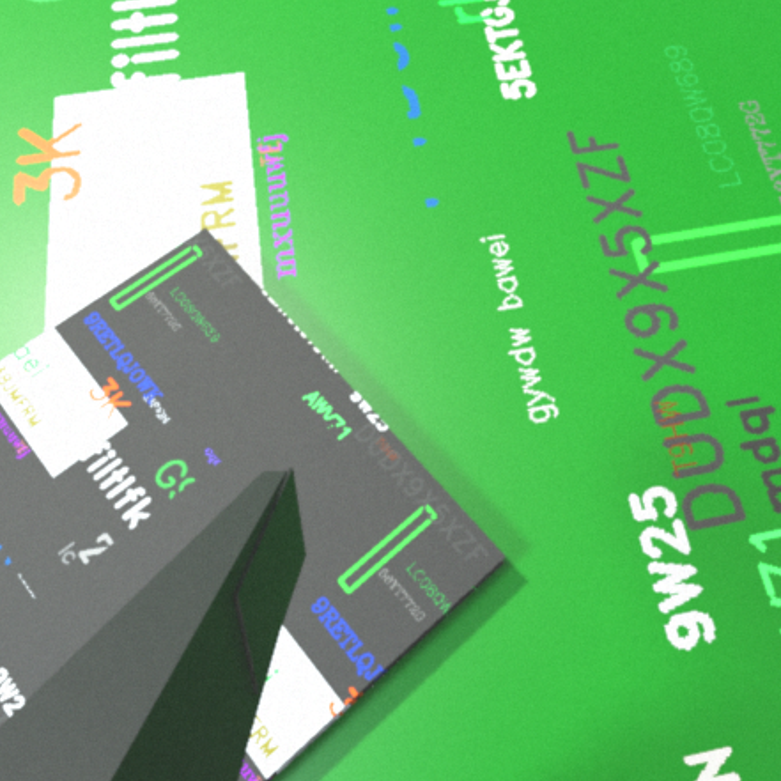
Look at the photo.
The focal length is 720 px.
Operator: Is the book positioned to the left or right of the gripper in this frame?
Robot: Left.
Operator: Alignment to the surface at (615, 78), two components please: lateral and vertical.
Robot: Right: 4.1 cm, up: 4.9 cm.
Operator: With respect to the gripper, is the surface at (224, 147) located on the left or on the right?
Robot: Left.
